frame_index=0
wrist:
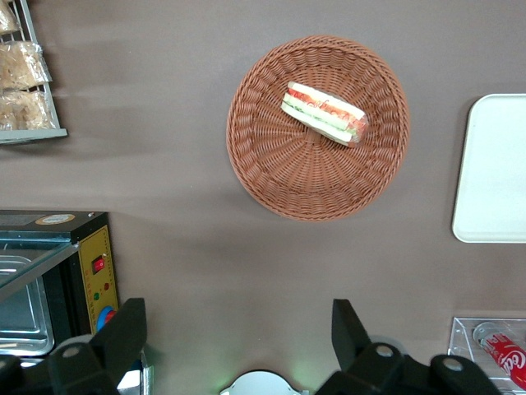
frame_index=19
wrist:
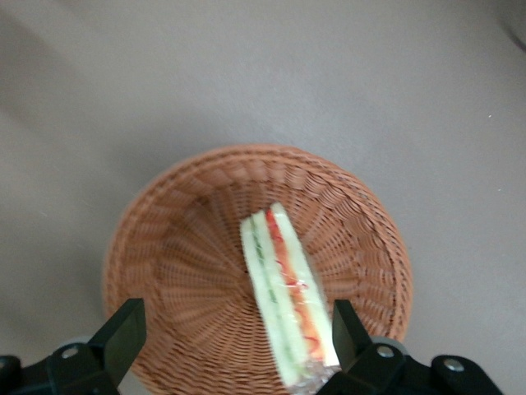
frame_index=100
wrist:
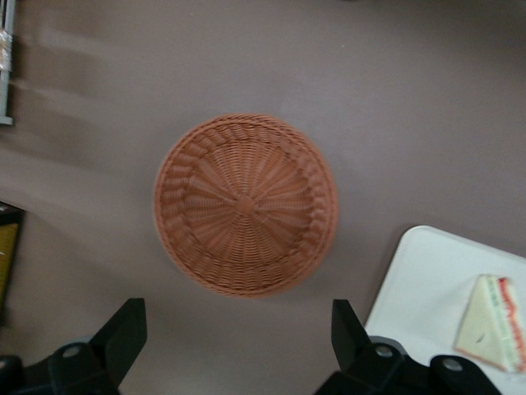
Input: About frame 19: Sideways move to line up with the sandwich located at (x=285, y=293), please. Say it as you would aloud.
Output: Three centimetres right
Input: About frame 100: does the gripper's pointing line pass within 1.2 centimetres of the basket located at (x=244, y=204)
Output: No
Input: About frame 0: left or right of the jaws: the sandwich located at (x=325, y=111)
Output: Right
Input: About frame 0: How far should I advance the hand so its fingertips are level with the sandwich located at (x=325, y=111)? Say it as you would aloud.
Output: Thirty-three centimetres
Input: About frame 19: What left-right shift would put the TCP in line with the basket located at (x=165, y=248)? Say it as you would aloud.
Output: Nine centimetres left
